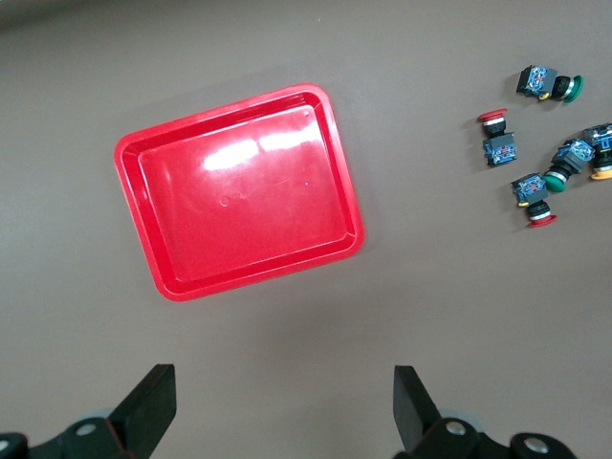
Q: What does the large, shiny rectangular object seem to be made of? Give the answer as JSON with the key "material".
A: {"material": "plastic"}
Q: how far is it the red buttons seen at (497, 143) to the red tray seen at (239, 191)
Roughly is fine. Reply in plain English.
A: Somewhere around 0.39 m.
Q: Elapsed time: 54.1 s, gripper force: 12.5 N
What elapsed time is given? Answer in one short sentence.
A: The elapsed time is 54.1 s.
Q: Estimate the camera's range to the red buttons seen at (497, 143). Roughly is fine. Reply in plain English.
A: I'd say 0.54 m.
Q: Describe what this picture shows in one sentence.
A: Two dark gripper fingers reach in over a grey surface holding an empty red tray, with several small button-like parts with red, green and yellow caps off to the right.
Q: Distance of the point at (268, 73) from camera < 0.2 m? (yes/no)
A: No.
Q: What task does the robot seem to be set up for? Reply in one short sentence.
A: It seems to be set up to pick up the small parts and place them in the tray.
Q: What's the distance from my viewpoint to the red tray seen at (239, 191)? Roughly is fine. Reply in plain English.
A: That's 0.58 m.
